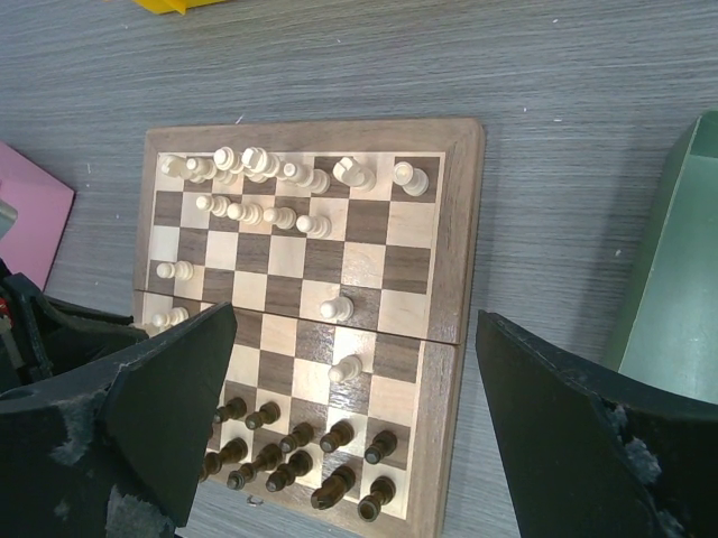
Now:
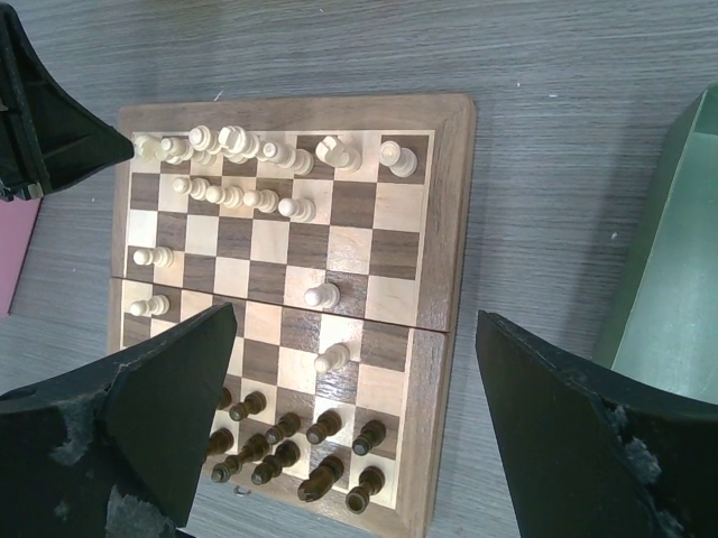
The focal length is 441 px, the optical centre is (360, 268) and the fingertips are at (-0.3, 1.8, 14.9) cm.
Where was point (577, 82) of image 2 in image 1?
[580, 108]
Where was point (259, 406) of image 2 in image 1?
[274, 416]
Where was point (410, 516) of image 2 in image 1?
[420, 526]
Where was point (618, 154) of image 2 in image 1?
[621, 175]
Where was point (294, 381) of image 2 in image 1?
[308, 392]
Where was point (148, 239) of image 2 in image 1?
[170, 253]
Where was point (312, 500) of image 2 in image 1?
[325, 508]
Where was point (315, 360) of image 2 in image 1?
[329, 371]
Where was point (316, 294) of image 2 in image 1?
[331, 306]
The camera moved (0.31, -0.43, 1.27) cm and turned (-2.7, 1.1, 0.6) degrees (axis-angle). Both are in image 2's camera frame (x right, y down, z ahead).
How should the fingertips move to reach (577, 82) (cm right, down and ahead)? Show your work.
Same point in image 1: (580, 108)
Lens distortion: small
Corrected for the turn = (580, 108) rotated by (2.7, -1.1, -0.6) degrees = (572, 83)
Shift in x = 572 − 577 = -5 px, too small to triangulate
Estimated depth ≈ 25.6 cm
Right of the camera ≈ 12.7 cm
Down from the camera ≈ -11.0 cm
From the fingertips = (right, down, depth) − fingertips = (12.7, -11.0, 25.6) − (-0.3, 1.8, 14.9) = (13.0, -12.8, 10.7) cm
Between the fingers? no
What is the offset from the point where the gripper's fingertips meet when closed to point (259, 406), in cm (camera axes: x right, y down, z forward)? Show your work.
Same point in image 1: (274, 416)
Lens distortion: small
Corrected for the turn = (274, 416) rotated by (2.7, -1.1, -0.6) degrees = (268, 395)
Shift in y = 395 − 406 = -11 px
Pixels from centre = 395 − 268 = 127 px
Depth = (focal length × move down − pixels from centre × move ahead) / shift = (441 × (-0.43) − 127 × 1.27) / (-11) = (-189.63 − 161.29) / (-11) = -350.92 / (-11) = 31.9 cm
Right of the camera = (x − centre x) × depth / focal length = (259 − 360) × 31.9 / 441 = -7.3 cm
Down from the camera = (y − centre y) × depth / focal length = (406 − 268) × 31.9 / 441 = 10.0 cm
From the fingertips = (right, down, depth) − fingertips = (-7.3, 10.0, 31.9) − (-0.3, 1.8, 14.9) = (-7.0, 8.2, 17.0) cm
Between the fingers? no
